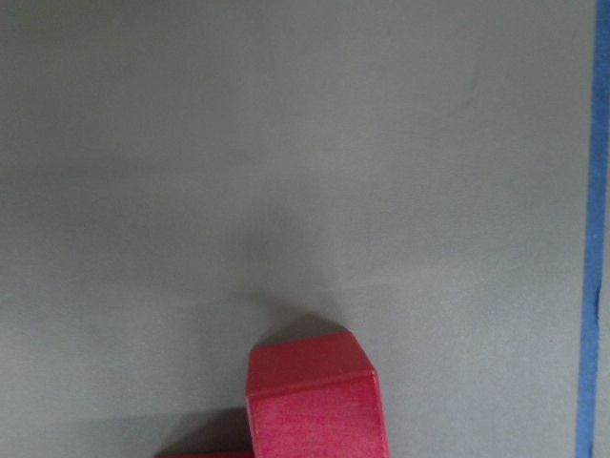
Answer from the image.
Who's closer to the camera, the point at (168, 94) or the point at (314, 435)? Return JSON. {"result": "point at (314, 435)"}
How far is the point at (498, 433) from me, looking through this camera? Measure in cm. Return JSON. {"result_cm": 22.8}
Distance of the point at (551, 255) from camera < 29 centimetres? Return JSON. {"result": true}
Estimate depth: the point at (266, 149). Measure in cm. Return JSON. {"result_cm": 20.4}
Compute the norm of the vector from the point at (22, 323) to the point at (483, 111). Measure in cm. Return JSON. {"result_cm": 23.6}
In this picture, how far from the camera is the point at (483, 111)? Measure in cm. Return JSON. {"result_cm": 21.2}
